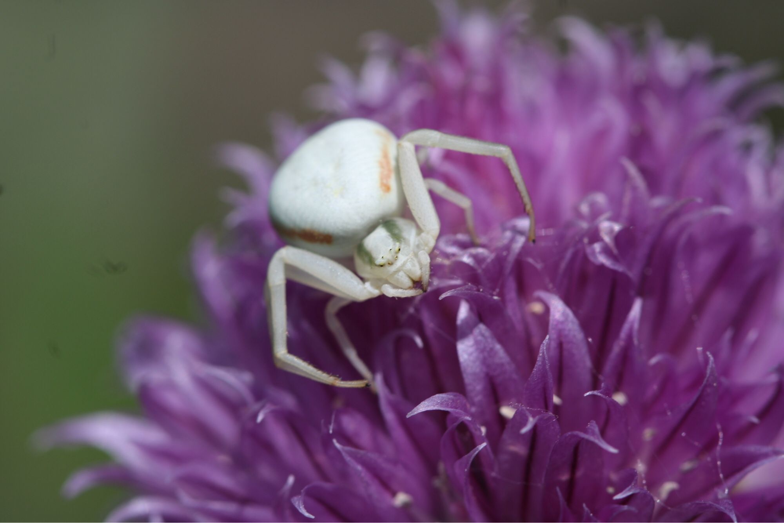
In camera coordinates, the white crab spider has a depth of 4.3 centimeters.
